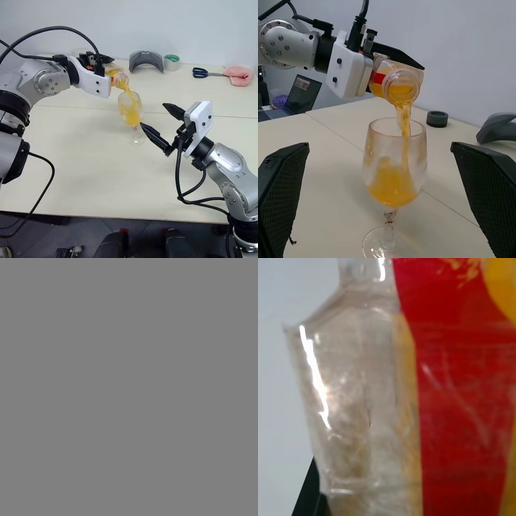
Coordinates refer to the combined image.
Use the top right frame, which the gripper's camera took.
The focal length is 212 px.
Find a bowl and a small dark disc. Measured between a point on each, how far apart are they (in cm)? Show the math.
Bowl: at (393, 188), depth ≈ 22.3 cm
Small dark disc: at (438, 118), depth ≈ 64.8 cm
Offset in the image plane ≈ 22.9 cm
Depth offset = 64.8 - 22.3 = 42.5 cm
Distance = sqrt(offset in the image plane^2 + depth offset^2) = sqrt(22.9^2 + 42.5^2) = 48.3 cm
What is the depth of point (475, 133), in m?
0.626
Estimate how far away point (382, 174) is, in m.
0.223
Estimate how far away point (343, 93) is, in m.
0.218
